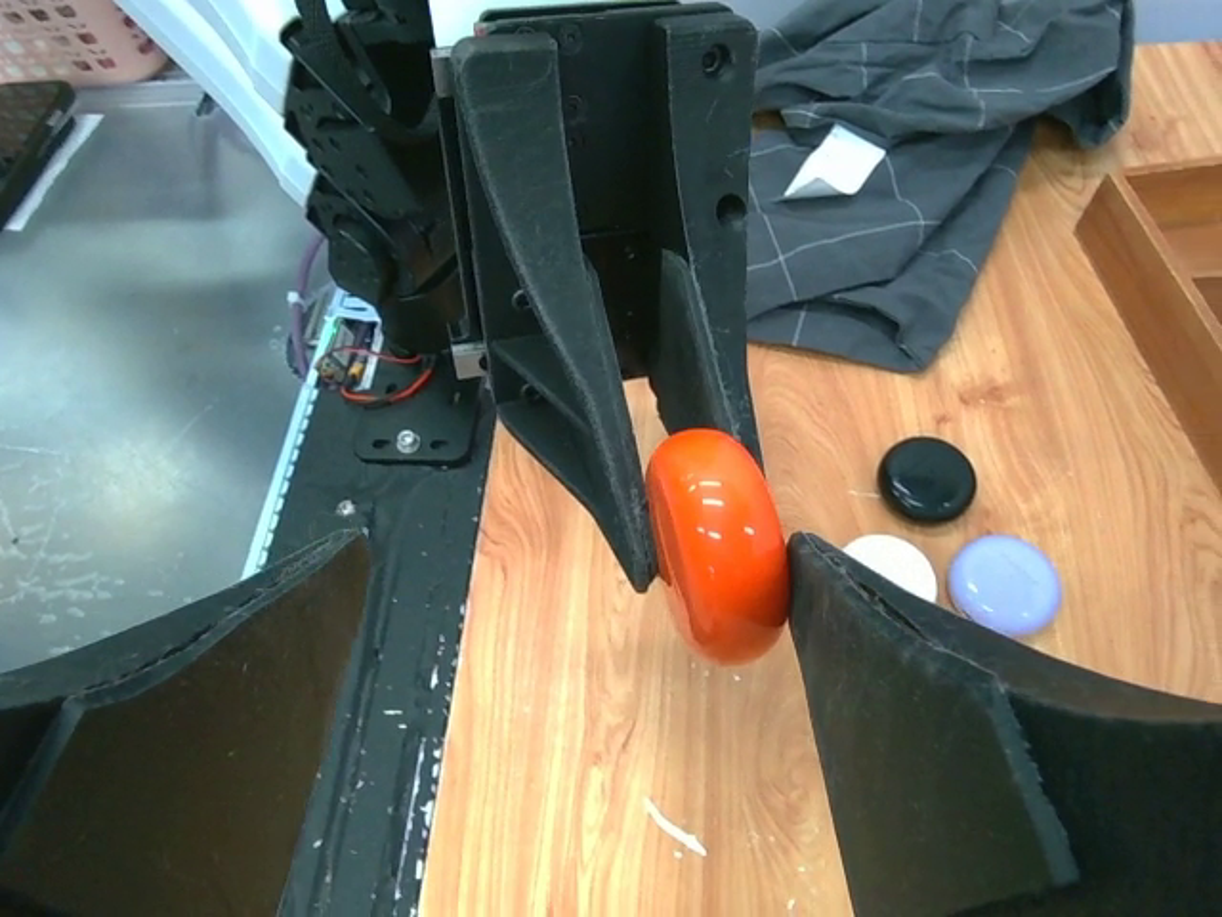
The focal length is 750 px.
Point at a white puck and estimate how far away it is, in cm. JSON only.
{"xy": [888, 554], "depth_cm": 36.2}
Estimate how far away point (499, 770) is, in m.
0.35
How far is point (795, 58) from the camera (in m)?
0.49
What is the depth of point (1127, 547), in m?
0.37
